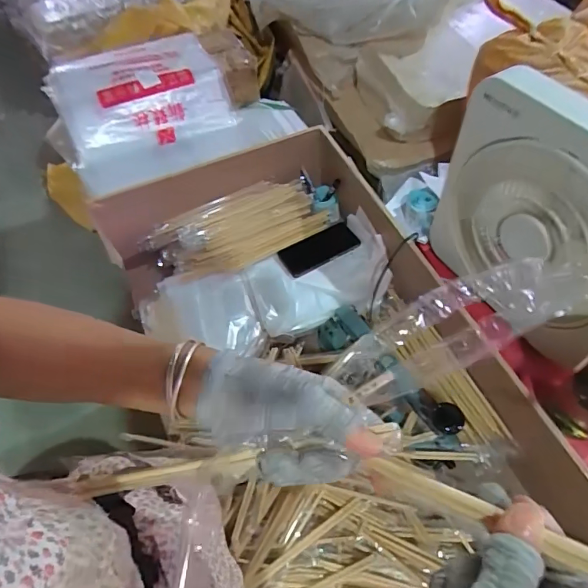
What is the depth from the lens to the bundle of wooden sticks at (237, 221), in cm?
97.4
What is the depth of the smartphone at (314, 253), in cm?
94.1
